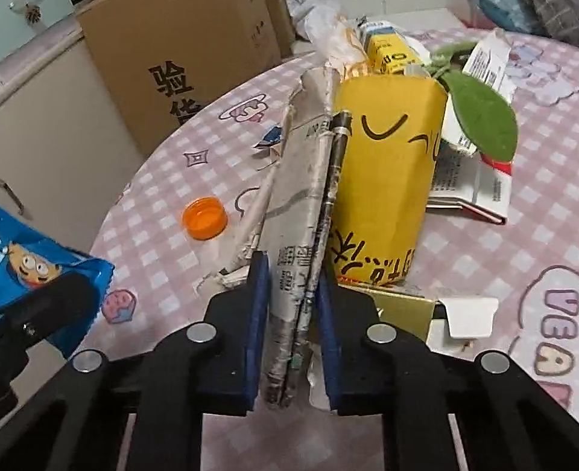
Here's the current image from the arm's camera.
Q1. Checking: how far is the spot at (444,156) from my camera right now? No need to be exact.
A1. 214mm

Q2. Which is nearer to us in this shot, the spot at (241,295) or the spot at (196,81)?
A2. the spot at (241,295)

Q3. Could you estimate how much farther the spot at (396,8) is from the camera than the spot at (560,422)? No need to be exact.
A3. 1202mm

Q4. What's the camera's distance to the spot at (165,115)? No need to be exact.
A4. 971mm

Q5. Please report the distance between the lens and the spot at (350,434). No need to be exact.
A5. 146mm

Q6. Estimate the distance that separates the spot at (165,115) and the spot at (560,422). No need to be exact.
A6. 1070mm

